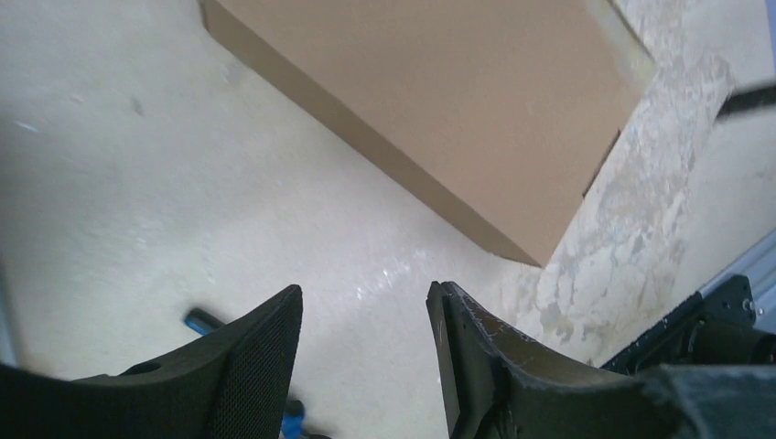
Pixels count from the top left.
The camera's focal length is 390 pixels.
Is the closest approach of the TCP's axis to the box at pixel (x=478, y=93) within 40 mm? no
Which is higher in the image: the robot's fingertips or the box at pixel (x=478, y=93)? the box at pixel (x=478, y=93)
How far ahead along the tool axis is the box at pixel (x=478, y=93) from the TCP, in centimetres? 13.9
